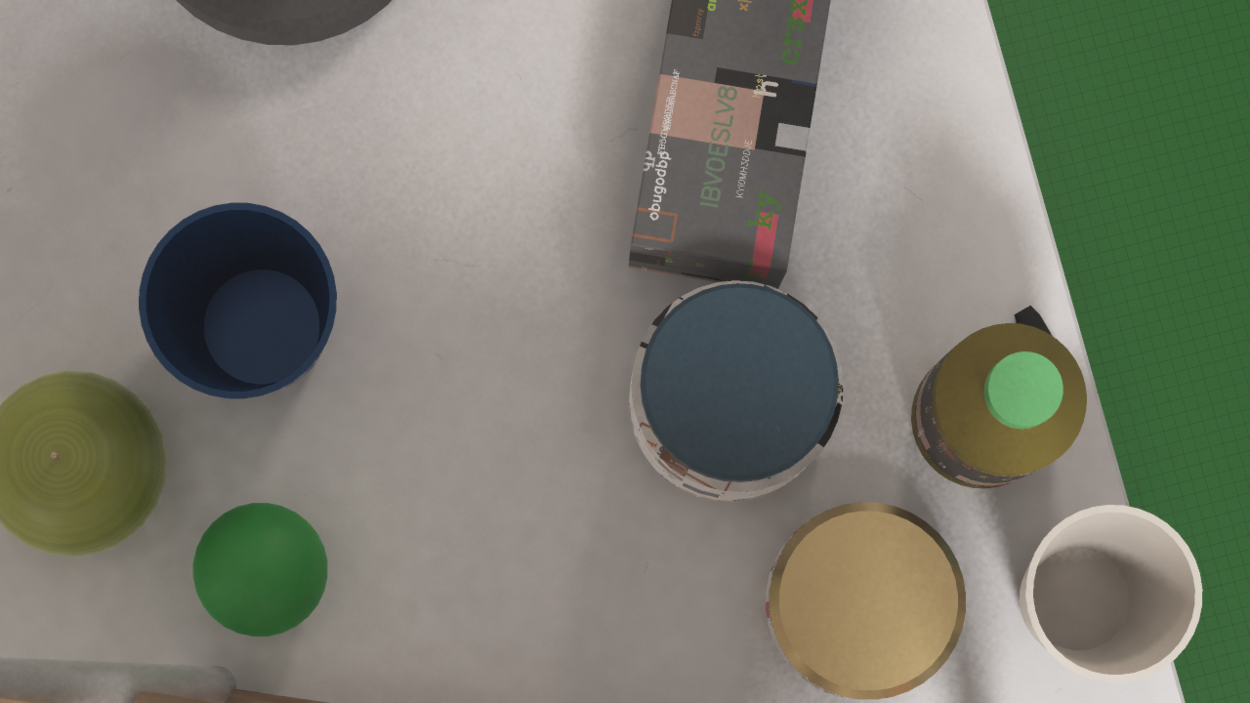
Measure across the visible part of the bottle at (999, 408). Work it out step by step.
Actual size ≈ 6.1 cm
Edge pixels: (964, 339), (1031, 472)
Size in pixels = √((1031 - 964)² + (472 - 339)²) = 149 px
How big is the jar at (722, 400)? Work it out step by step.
Actual size ≈ 9.8 cm
Edge pixels: (655, 468), (812, 311)
Size in pixels = √((812 - 655)² + (468 - 311)²) = 222 px
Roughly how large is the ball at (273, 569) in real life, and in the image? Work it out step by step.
Actual size ≈ 5.7 cm
Edge pixels: (193, 569), (327, 569)
Size in pixels = 327 - 193 = 134 px
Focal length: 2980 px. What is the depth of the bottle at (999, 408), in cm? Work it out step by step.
Distance = focal length × actual size / size in pixels = 2980 × 6.1 / 149 = 122.0 cm
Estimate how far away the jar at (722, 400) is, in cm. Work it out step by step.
Distance = focal length × actual size / size in pixels = 2980 × 9.8 / 222 = 131.5 cm
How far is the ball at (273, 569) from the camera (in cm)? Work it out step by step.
Distance = focal length × actual size / size in pixels = 2980 × 5.7 / 134 = 126.8 cm
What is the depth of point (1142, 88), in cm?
196.1
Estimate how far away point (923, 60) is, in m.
1.34
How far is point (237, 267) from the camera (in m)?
1.31
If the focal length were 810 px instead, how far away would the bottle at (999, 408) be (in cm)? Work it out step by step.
Distance = focal length × actual size / size in pixels = 810 × 6.1 / 149 = 33.2 cm
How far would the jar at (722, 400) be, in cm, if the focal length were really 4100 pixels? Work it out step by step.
Distance = focal length × actual size / size in pixels = 4100 × 9.8 / 222 = 181.0 cm
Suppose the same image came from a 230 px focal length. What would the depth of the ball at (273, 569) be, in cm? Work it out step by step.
Distance = focal length × actual size / size in pixels = 230 × 5.7 / 134 = 9.8 cm
